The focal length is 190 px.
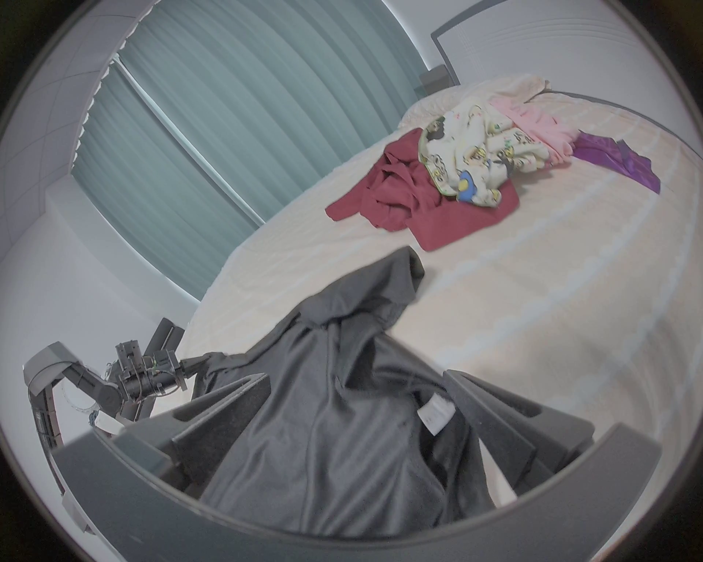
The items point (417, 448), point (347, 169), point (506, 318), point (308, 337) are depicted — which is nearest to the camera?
point (417, 448)

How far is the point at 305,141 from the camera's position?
1182mm

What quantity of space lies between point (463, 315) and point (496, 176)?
167mm

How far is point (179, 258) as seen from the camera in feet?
5.585

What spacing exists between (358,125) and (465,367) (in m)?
1.573

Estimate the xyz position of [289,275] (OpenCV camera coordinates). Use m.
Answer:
(-0.142, -0.013, 0.429)

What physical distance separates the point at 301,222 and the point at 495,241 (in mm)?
608

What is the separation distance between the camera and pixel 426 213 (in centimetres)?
21.2

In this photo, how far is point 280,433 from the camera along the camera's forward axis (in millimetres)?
176

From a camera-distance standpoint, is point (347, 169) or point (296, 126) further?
point (296, 126)

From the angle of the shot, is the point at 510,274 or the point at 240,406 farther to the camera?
the point at 510,274

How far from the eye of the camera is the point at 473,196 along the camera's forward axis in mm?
183

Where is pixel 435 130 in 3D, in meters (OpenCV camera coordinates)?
(0.135, -0.240, 0.236)

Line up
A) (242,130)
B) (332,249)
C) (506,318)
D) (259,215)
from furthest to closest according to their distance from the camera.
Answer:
(259,215) → (242,130) → (332,249) → (506,318)

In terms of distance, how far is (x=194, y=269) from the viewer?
1.834m

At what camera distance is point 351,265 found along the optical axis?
310 millimetres

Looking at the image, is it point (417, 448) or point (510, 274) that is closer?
point (417, 448)

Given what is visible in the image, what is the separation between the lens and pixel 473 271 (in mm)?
179

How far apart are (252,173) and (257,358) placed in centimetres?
153.5

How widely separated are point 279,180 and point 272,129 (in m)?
0.402

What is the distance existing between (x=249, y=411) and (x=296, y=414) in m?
0.153

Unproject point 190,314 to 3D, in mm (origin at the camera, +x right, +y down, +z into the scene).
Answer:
(-2060, 422, 1966)

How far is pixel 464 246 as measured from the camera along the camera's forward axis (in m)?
0.204
